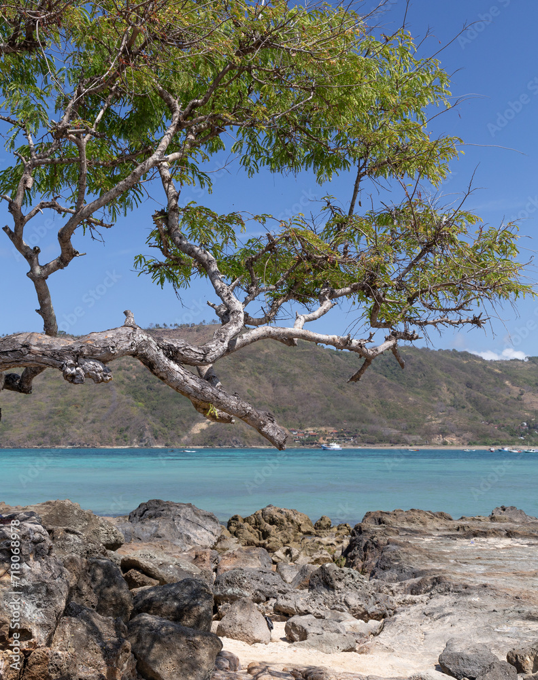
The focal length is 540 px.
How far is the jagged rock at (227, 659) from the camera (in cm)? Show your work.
Edge pixels: (214, 665), (240, 665)
True span: about 23.4 cm
Span in the image = 240 - 214 = 26 px
Distance = focal length * true span / span in the image = 540 * 23.4 / 26 = 486.0 cm
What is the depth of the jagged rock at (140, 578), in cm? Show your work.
Edge pixels: (128, 585), (158, 580)
True span: about 33.8 cm
Span in the image = sqrt((158 - 128)^2 + (585 - 580)^2) = 30 px
Distance = focal length * true span / span in the image = 540 * 33.8 / 30 = 608.4 cm
